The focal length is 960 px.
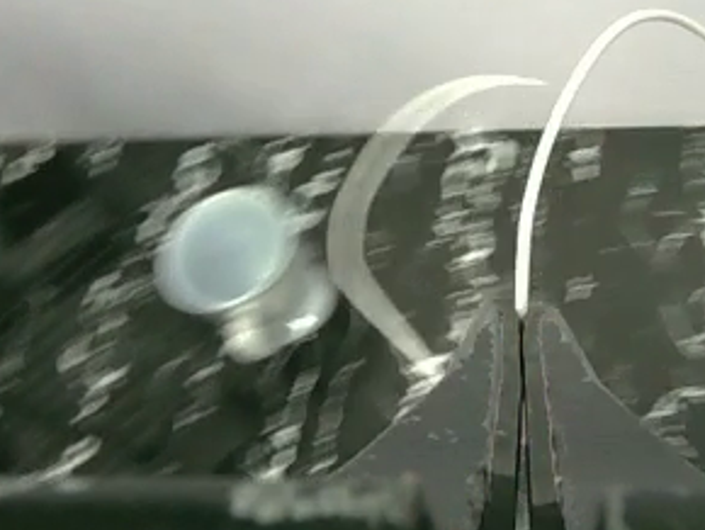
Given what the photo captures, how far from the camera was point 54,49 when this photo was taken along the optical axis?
73.6 cm

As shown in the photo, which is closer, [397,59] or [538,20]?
[538,20]

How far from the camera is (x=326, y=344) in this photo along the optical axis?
694 millimetres

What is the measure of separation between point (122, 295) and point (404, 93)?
268 mm

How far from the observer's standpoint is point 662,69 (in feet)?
2.01

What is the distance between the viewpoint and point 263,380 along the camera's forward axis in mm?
699

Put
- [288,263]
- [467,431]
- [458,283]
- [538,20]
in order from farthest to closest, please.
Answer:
[458,283] > [288,263] > [538,20] > [467,431]

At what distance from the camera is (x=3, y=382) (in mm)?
778

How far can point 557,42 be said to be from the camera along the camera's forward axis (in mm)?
609

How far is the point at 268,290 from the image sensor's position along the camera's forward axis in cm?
62.5

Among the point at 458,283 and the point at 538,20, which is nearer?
the point at 538,20

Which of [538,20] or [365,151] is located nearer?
[538,20]

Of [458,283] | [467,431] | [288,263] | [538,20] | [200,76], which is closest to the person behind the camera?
[467,431]

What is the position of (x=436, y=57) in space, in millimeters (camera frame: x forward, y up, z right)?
(651, 143, 58)

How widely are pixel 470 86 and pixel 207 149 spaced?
0.24 m

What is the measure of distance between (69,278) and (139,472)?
0.18 metres

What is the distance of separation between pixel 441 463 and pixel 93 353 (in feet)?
2.31

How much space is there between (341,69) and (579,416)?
2.018ft

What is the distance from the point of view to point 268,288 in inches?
24.59

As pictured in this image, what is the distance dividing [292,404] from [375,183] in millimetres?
177

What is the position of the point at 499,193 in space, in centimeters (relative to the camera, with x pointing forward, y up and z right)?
(69.6, 5.3, 10.8)

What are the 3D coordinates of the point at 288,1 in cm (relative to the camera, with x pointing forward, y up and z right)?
(62.8, 17.2, -4.1)

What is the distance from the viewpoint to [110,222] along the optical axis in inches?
31.91
